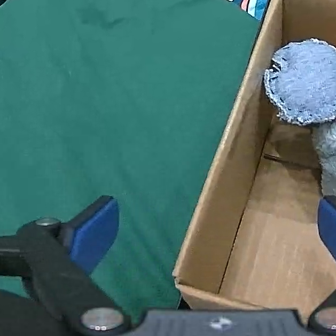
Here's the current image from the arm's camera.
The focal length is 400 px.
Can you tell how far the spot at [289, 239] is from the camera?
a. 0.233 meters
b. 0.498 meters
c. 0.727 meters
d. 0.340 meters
a.

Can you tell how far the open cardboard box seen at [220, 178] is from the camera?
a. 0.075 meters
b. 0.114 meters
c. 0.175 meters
c.

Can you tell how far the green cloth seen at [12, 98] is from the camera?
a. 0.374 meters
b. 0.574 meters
a.

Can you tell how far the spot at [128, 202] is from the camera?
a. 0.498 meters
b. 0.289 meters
b.

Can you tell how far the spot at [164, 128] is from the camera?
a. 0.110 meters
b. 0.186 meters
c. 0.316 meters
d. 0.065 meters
c.

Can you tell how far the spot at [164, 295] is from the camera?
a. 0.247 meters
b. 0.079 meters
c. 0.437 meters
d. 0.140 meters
a.

